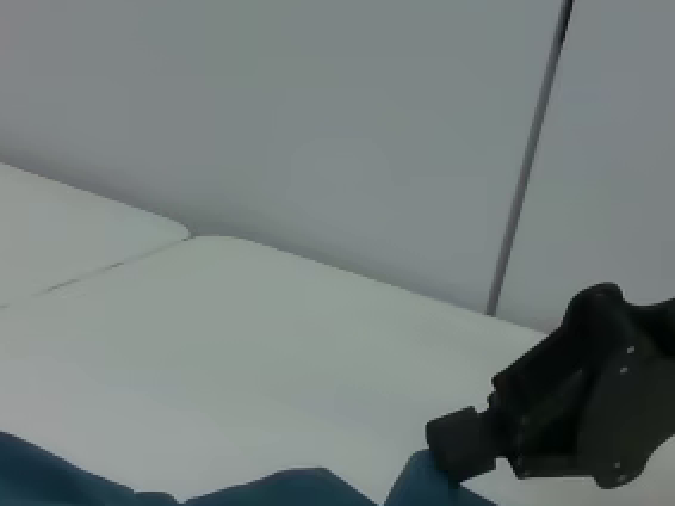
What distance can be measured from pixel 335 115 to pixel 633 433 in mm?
399

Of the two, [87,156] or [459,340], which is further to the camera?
[87,156]

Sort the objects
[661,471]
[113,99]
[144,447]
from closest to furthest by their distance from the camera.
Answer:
[144,447], [661,471], [113,99]

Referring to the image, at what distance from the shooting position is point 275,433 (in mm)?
618

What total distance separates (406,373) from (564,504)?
0.136 metres

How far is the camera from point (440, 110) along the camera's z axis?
2.779 ft

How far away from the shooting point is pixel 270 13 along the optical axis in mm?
869

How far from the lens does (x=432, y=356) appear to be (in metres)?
0.759

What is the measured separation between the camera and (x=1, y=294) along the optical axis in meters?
0.704

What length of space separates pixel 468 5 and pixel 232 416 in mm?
317

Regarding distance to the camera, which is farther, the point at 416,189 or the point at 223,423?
the point at 416,189

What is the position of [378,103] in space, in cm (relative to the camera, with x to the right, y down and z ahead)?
(2.4, -8.8, 85.9)

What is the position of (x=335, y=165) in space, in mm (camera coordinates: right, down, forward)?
(-1, -53, 875)

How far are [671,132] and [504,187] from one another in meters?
0.097

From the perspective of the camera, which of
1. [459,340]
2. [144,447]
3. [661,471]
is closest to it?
[144,447]

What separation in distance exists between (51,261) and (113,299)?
0.057m

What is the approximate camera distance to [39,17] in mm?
922

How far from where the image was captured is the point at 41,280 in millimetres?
741

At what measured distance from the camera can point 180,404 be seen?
2.045 feet

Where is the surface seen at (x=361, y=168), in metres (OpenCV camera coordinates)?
(0.014, -0.051, 0.870)

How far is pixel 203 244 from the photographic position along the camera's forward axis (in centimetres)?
86.6

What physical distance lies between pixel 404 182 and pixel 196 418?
29.1 centimetres

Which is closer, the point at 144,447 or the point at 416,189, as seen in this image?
the point at 144,447
